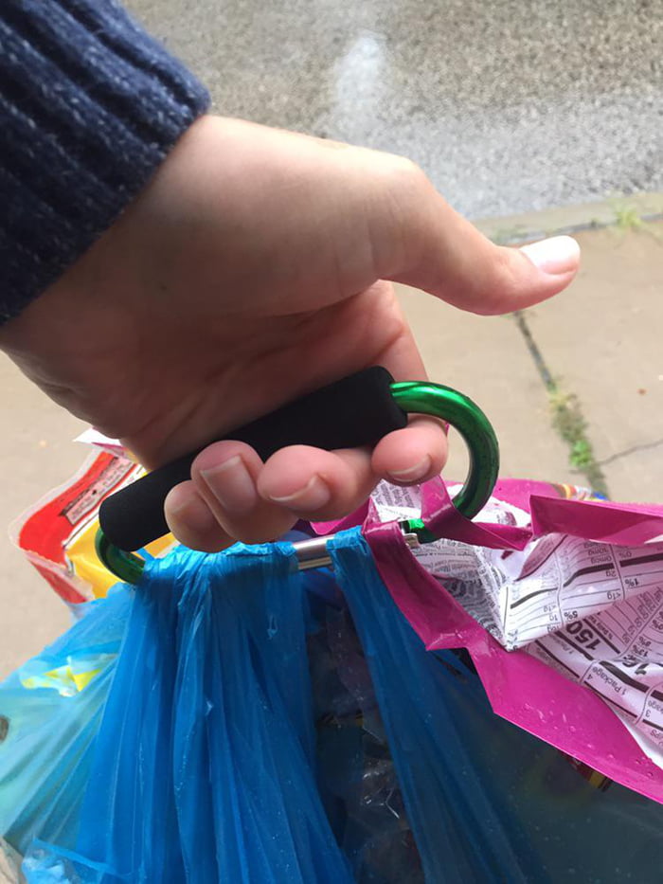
- How far does the black foam grip lie from the point of view of this shot? Reply in plain English.
- It's 14.7in away.
- At what distance from the camera does the green carabiner appear? Reply in plain English.
- Maybe 14.3in.
- How far away from the viewer does the spot at (x=172, y=176) sit? Reply in plain English.
- The camera is 13.9in from the spot at (x=172, y=176).
- Camera-to-spot at (x=81, y=568) range? Reply in plain English.
- Somewhere near 19.5in.
